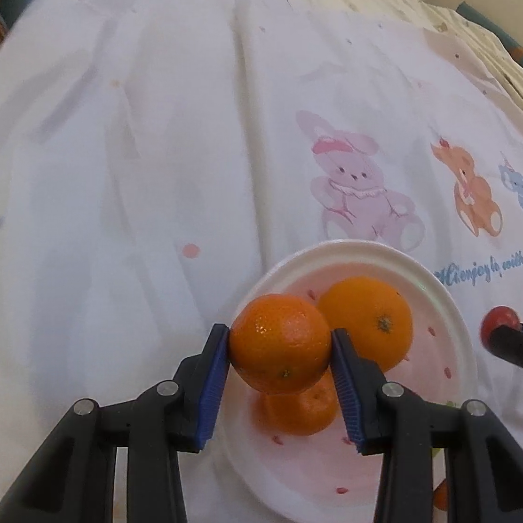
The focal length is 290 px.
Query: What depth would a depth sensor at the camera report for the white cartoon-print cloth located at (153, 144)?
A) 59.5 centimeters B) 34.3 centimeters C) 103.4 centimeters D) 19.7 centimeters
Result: D)
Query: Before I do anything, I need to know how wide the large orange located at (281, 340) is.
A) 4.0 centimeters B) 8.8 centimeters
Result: A)
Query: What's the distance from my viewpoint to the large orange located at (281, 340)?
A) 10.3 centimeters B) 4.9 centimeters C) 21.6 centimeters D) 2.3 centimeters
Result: A)
